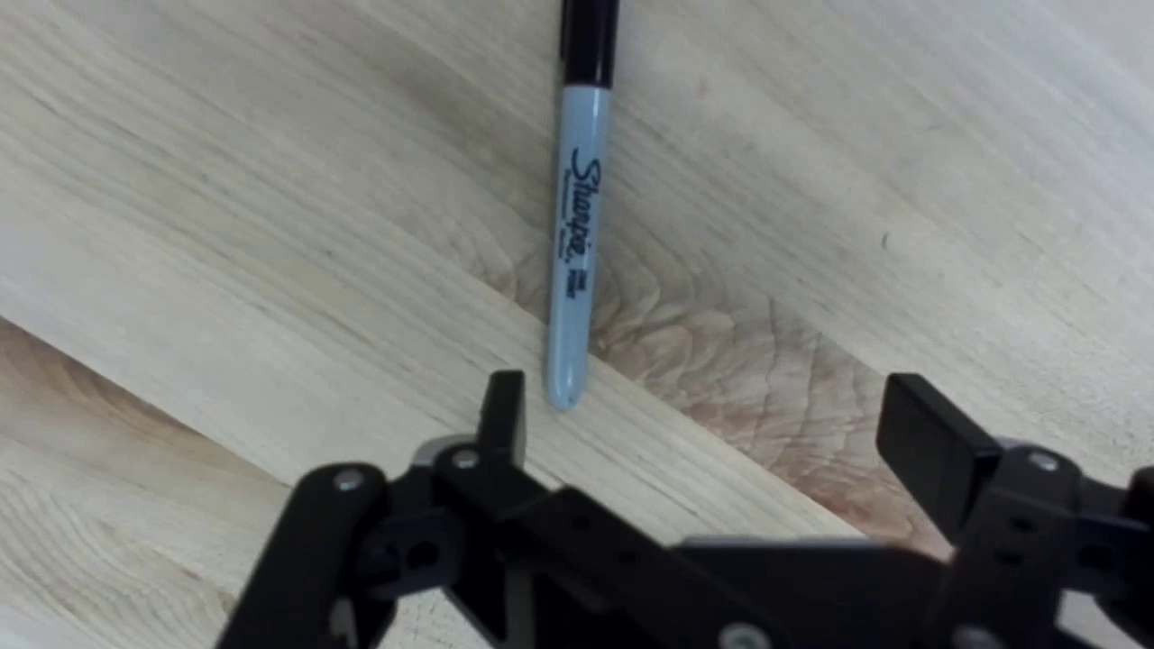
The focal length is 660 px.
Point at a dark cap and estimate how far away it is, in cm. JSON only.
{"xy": [587, 73], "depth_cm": 16.5}
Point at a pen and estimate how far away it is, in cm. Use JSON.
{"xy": [582, 118], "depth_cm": 16.7}
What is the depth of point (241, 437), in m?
0.196
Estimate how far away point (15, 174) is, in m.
0.180
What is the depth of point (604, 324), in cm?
19.0
